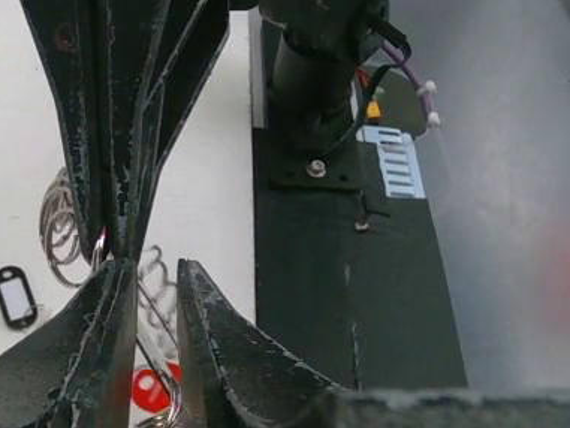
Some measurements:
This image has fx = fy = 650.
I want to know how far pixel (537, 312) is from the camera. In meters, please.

0.467 meters

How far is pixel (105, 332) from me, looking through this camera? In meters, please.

0.096 meters

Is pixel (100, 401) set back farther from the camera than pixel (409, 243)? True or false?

False

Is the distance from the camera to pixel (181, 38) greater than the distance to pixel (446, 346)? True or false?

False

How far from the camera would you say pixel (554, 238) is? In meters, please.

0.509 meters

